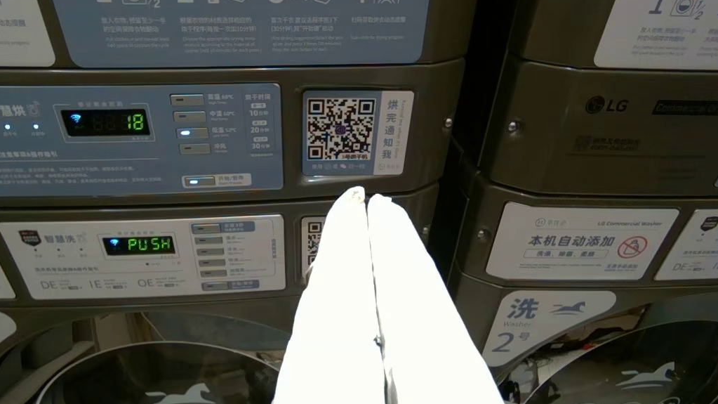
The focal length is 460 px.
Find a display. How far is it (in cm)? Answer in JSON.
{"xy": [88, 122], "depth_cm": 38.3}
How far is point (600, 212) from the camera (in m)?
0.492
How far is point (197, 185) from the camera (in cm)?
42.8
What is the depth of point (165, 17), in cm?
34.2
